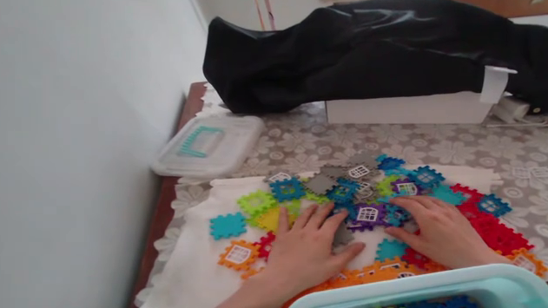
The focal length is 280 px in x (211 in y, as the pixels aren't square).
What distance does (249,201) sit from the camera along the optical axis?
1.496 feet

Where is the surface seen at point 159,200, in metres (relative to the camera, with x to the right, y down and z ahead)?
(-0.203, 0.115, 0.543)

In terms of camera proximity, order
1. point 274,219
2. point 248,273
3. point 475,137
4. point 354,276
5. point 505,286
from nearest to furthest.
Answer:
point 505,286, point 354,276, point 248,273, point 274,219, point 475,137

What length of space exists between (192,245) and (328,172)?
0.876 feet

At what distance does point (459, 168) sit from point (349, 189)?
20.8cm

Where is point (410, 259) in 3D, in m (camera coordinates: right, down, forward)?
(0.184, 0.187, 0.322)

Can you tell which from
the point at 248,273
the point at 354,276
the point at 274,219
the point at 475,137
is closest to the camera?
the point at 354,276

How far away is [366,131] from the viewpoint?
24.14 inches

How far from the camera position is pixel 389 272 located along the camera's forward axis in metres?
0.303

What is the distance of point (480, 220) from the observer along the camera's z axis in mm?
341

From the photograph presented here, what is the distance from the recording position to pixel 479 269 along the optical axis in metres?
0.195

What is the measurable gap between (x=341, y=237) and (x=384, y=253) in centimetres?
7.0

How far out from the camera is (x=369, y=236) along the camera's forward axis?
373mm

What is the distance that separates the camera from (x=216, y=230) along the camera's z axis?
42.2 cm

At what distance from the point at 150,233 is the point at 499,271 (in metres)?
0.496

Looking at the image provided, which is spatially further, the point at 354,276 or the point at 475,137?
the point at 475,137

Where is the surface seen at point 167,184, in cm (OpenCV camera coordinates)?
(-20.0, 8.1, 58.1)

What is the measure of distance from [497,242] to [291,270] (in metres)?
0.297

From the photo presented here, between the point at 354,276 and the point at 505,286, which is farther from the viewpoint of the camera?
the point at 354,276

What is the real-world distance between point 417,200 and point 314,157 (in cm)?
25.8

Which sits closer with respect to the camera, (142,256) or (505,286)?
(505,286)

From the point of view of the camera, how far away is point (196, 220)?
453 mm

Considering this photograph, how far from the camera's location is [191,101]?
0.866 metres
